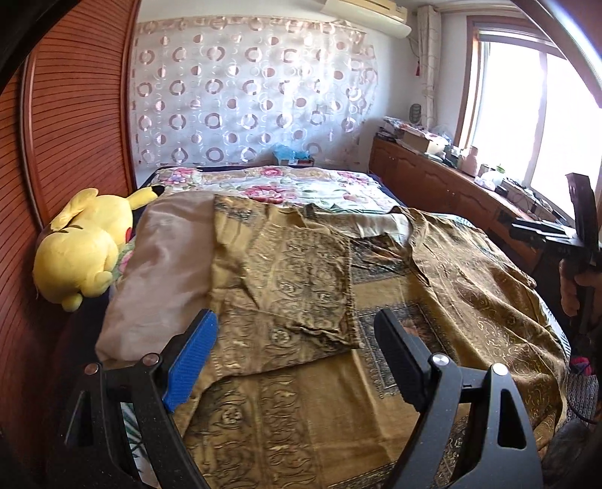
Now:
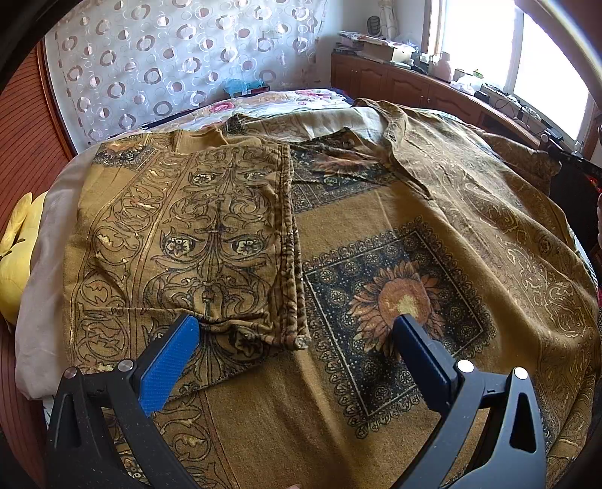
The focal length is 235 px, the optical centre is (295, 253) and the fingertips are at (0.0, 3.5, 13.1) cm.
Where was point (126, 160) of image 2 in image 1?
[242, 218]
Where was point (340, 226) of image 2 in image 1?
[376, 295]
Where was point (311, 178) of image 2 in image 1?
[361, 265]
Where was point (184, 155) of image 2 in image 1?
[278, 227]
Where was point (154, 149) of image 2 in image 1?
[258, 215]
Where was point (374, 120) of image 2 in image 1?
[404, 226]
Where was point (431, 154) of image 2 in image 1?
[438, 255]
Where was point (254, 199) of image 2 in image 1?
[329, 271]
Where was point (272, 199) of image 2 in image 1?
[340, 273]
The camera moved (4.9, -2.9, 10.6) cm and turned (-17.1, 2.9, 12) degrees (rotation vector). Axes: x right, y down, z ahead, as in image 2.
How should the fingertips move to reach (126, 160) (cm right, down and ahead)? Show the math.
Match in image 1: (242, 218)
Lens distortion: too large to triangulate
Depth by eye ≈ 15.1 cm
Right of the camera ≈ -14.6 cm
Down from the camera ≈ -8.0 cm
From the fingertips = (right, down, depth) - fingertips = (-14.6, -8.0, 15.1) - (0.0, 3.5, 13.1) = (-14.6, -11.5, 2.0) cm
Between the fingers? no
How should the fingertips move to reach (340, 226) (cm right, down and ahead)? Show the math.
Match in image 1: (376, 295)
Lens distortion: too large to triangulate
Depth by eye ≈ 14.3 cm
Right of the camera = (x - centre x) * depth / focal length = (340 - 295) * 14.3 / 235 = 2.7 cm
Down from the camera = (y - centre y) * depth / focal length = (226 - 253) * 14.3 / 235 = -1.6 cm
From the fingertips = (right, down, depth) - fingertips = (2.7, -1.6, 14.3) - (0.0, 3.5, 13.1) = (2.7, -5.1, 1.2) cm
Between the fingers? no
